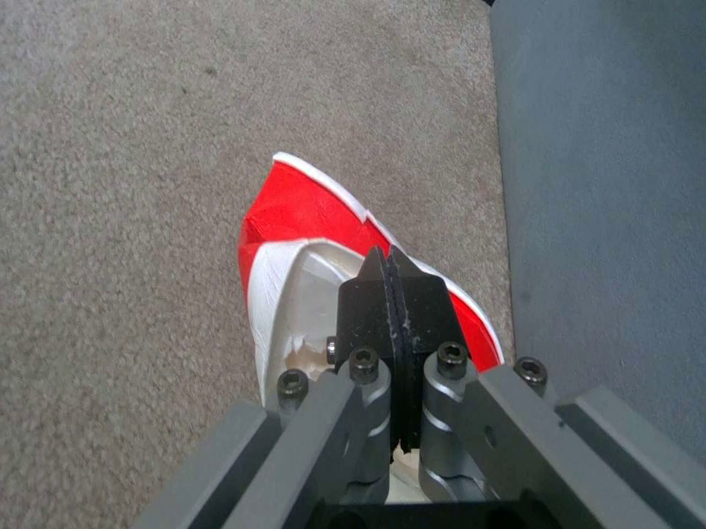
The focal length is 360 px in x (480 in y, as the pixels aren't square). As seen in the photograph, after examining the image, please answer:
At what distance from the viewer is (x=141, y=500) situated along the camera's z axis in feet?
0.44

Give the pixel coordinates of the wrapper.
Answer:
[309, 212]

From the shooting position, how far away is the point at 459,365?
0.10 meters
